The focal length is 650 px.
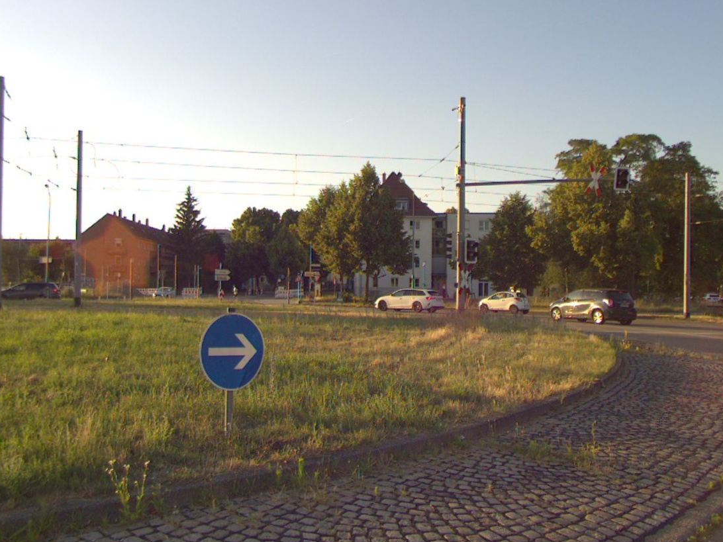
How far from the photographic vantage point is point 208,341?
5.07 meters

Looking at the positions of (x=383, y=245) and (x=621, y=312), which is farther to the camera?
(x=383, y=245)

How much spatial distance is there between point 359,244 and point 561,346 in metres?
44.7

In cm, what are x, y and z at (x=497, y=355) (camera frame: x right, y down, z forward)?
(226, 136, 1118)

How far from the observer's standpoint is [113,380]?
22.4 feet

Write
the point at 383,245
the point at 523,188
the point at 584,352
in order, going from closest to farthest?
1. the point at 584,352
2. the point at 383,245
3. the point at 523,188

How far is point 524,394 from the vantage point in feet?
24.6

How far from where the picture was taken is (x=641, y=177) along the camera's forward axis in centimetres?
5046

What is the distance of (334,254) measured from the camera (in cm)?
6077

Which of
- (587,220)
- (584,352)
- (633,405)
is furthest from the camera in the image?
(587,220)

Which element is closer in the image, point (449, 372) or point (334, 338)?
point (449, 372)

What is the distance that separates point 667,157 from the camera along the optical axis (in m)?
53.1

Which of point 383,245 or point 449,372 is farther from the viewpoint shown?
point 383,245

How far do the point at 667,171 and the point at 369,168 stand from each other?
77.6 feet

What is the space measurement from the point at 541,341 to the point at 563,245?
3804 cm

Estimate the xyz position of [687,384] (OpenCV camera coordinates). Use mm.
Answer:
(4485, 1515, 9445)

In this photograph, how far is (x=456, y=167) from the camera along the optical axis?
26650 mm

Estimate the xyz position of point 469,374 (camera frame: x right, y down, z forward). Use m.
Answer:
(1.41, 1.32, 8.79)

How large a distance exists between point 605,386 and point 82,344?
290 inches

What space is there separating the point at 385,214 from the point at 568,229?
664 inches

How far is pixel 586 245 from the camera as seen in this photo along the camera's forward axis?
49897 millimetres

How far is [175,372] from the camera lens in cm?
767

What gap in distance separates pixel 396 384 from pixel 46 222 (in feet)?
196
